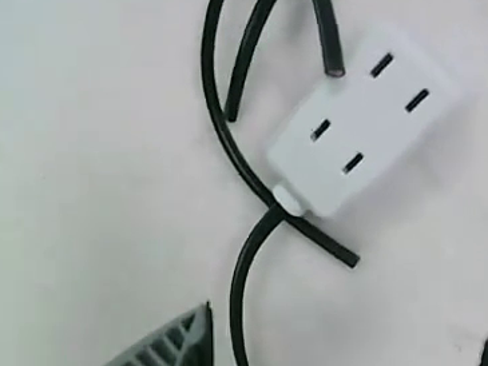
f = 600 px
Would the white outlet socket located at <362, 120> make it through a 6 cm-wide passage? True or false?
Answer: True
Could you tell me how long the white outlet socket located at <362, 120> is in the real world?
Answer: It's about 5.2 cm long.
I want to know how far the white outlet socket located at <362, 120> is from the camera.
Answer: 16.0 cm or so.
